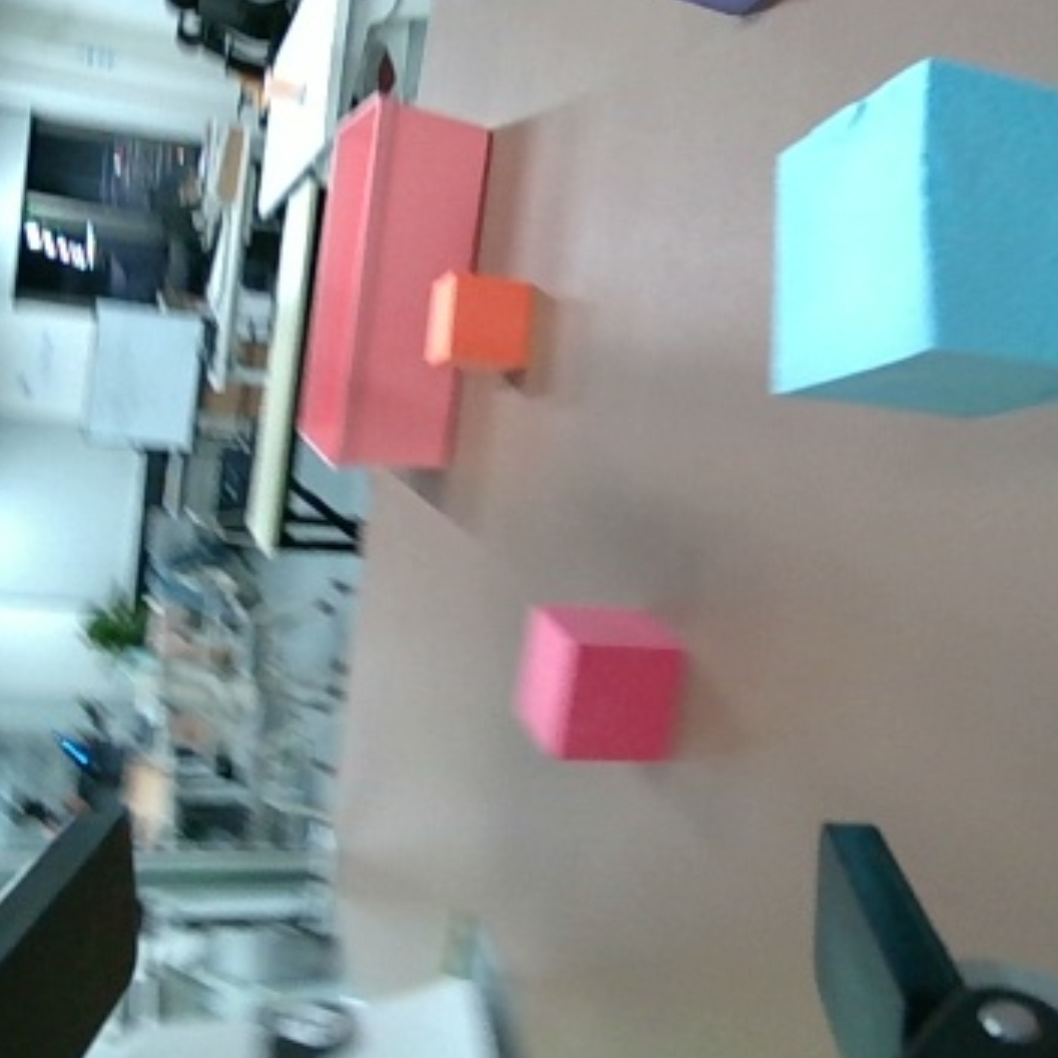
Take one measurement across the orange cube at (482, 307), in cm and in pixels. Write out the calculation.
Physical size ~ 6.8 cm
Edge pixels: (475, 367), (486, 274)
Apparent size = sqrt((486 - 475)**2 + (367 - 274)**2) = 94 px
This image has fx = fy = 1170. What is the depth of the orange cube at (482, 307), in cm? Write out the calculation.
Distance = focal length * physical size / apparent size = 1170 * 6.8 / 94 = 84.6 cm
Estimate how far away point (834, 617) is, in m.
0.453
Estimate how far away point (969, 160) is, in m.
0.233
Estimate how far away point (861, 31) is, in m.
0.485
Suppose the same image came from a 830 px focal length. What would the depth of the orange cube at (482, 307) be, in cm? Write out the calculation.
Distance = focal length * physical size / apparent size = 830 * 6.8 / 94 = 60.0 cm
